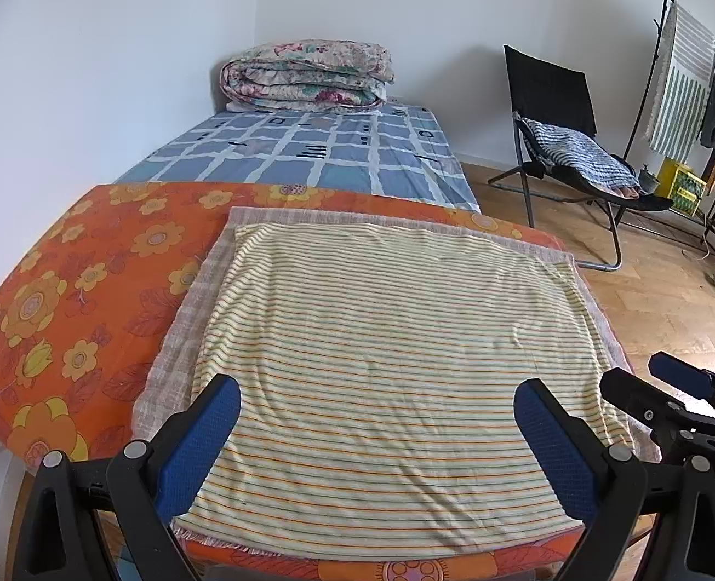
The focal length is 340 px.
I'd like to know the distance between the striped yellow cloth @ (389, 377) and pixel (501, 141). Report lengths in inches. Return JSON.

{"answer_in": 71.2}

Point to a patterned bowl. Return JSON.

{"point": null}

